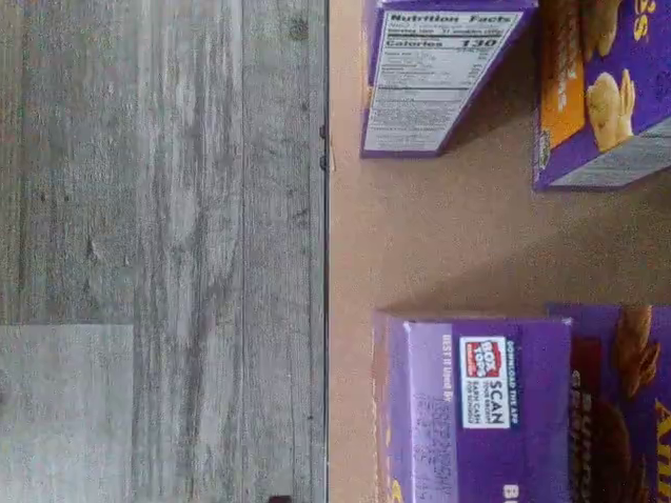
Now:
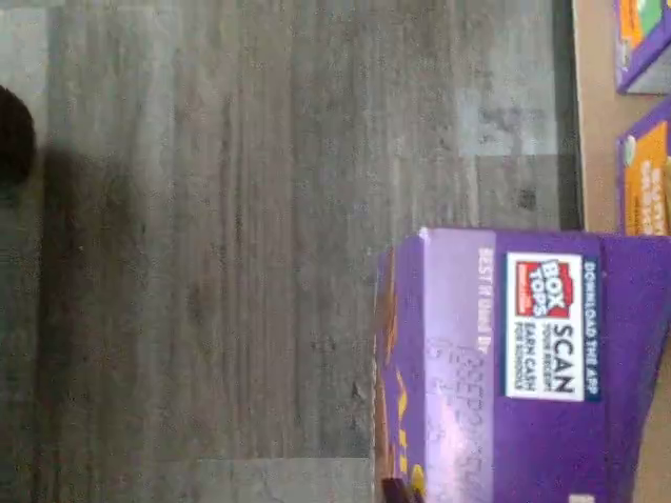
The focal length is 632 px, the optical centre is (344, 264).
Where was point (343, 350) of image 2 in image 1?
[78, 203]
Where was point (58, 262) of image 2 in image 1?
out of view
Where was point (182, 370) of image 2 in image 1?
out of view
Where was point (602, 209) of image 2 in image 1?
[345, 21]
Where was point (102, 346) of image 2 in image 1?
out of view
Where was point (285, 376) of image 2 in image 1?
[9, 231]
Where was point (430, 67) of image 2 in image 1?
out of view
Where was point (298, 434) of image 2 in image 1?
[22, 297]
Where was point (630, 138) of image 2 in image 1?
out of view
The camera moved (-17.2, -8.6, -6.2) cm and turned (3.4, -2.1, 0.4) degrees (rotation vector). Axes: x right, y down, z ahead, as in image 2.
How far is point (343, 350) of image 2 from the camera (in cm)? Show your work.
Same point in image 1: (78, 203)
Lens distortion: small
Without the rotation = (78, 203) rotated by (-3.4, 2.1, -0.4) degrees = (106, 243)
Shift in x = 106 - 343 = -237 px
Pixels from centre = 106 - 344 = -238 px
Depth = (focal length × move right - pixels from centre × move ahead) / shift = (632 × (-17.2) - (-238) × (-6.2)) / (-237) = (-10870.4 - 1475.6) / (-237) = -12346 / (-237) = 52.1 cm
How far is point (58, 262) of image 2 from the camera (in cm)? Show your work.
Same point in image 1: out of view, so can't triangulate
Depth ≈ 53.9 cm
